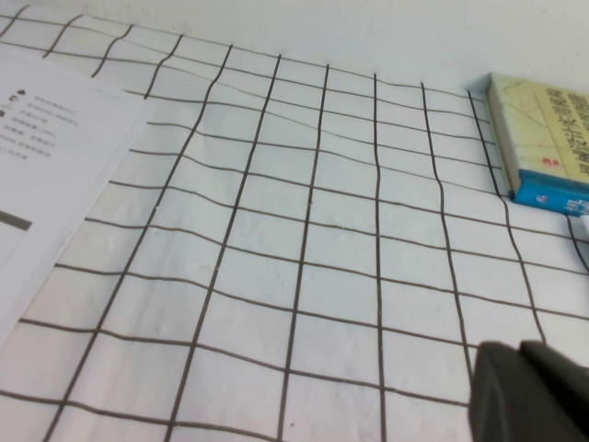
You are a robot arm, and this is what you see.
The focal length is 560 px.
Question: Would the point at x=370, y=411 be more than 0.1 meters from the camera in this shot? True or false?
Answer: true

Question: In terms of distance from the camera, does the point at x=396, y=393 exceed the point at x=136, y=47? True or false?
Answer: false

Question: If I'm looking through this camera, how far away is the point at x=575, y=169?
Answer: Its depth is about 0.432 meters.

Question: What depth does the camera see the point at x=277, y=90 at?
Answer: That's 0.501 meters.

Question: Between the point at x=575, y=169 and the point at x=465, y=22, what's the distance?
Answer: It's about 0.179 meters.

